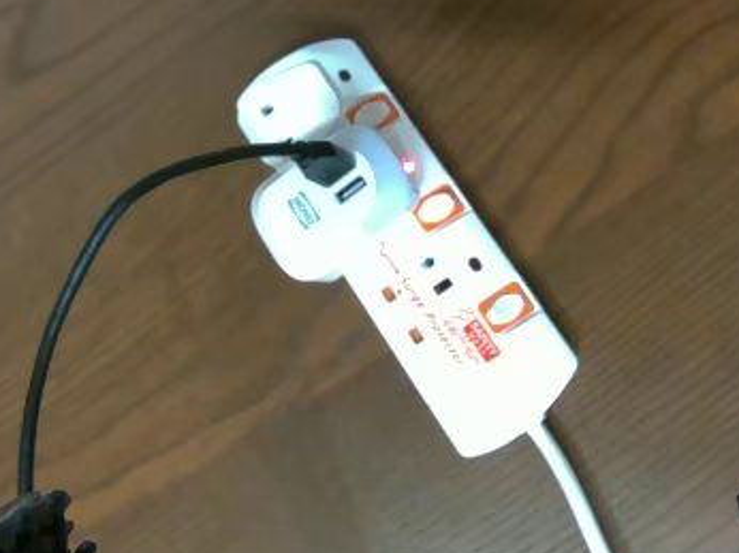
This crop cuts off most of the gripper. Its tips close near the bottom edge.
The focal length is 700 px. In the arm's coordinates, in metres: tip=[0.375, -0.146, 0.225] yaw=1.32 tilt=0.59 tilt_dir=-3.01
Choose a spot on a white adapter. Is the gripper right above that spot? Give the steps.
White adapter: at (385, 229)
Spot straight below the gripper: (509, 417)
Offset right in the picture ≈ -0.054 m
Offset up in the picture ≈ 0.081 m
Picture right, in the arm's axes = (cos(yaw), sin(yaw)) = (cos(1.32), sin(1.32)) = (0.248, 0.969)
Picture up, in the arm's axes = (-sin(yaw), cos(yaw)) = (-0.969, 0.248)
Move = offset right * picture right + offset up * picture up = -0.054 * (0.248, 0.969) + 0.081 * (-0.969, 0.248) = (-0.092, -0.032) m
Goal = tip + move = (0.375, -0.146) + (-0.092, -0.032) = (0.283, -0.178) m
Distance to move = sqrt((-0.092)^2 + (-0.032)^2) = 0.097 m
Lined up (within 0.02 m)? 0.097 >= 0.02, so no
